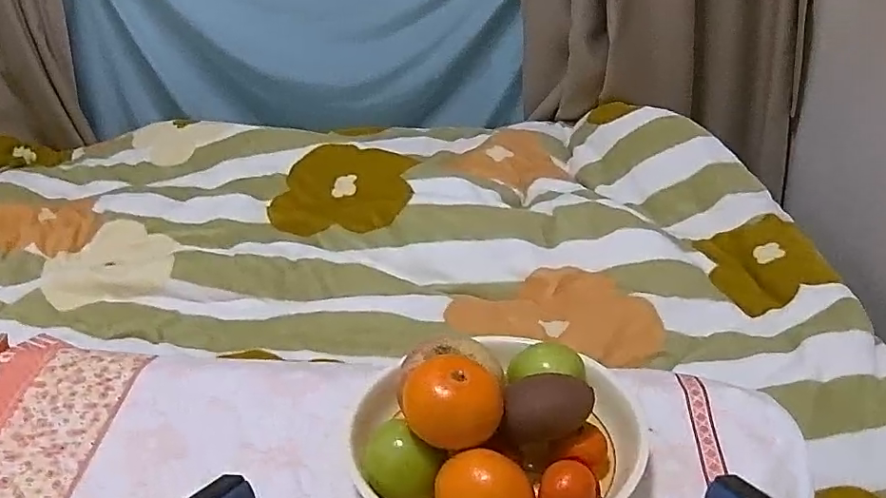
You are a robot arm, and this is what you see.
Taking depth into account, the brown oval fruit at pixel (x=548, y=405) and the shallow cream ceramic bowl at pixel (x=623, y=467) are 7.2 cm apart.
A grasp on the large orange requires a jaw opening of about 6.1 cm.
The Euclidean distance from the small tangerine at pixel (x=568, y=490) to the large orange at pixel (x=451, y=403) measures 8.4 cm.
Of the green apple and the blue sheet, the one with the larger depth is the blue sheet.
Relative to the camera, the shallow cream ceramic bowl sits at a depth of 45.5 cm.
